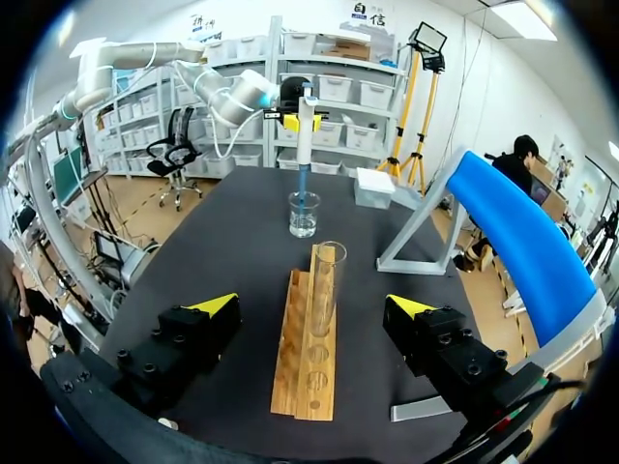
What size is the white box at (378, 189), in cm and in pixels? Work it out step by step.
Physical size ≈ 11.2 cm
Endpoints: (354, 186), (394, 191)
Size in the image = √((394 - 354)² + (191 - 186)²) = 40 px
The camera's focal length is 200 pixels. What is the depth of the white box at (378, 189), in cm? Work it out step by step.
Distance from the camera = focal length × physical size / size in the image = 200 × 11.2 / 40 = 56.0 cm
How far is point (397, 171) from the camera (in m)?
1.636
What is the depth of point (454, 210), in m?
0.301
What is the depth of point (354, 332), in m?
0.282
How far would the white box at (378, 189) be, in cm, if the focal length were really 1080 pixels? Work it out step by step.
Distance from the camera = focal length × physical size / size in the image = 1080 × 11.2 / 40 = 302.4 cm
